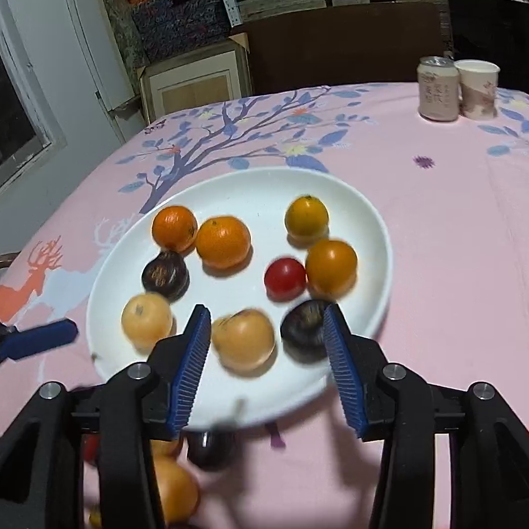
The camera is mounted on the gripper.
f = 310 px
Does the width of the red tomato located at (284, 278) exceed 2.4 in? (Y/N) N
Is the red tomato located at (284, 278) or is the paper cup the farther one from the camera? the paper cup
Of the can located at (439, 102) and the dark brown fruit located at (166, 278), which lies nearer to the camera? the dark brown fruit
